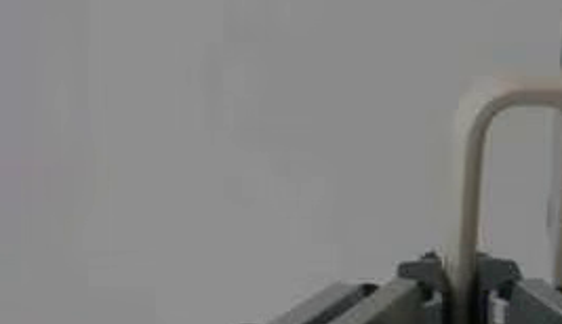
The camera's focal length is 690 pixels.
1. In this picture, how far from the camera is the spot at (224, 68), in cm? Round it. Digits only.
51
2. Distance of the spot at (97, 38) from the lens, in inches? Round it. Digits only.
21
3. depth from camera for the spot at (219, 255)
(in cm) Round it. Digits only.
54
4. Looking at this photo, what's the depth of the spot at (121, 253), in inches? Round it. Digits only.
22
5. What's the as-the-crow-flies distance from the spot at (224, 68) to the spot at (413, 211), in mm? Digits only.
169
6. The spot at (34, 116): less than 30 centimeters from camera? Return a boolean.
False
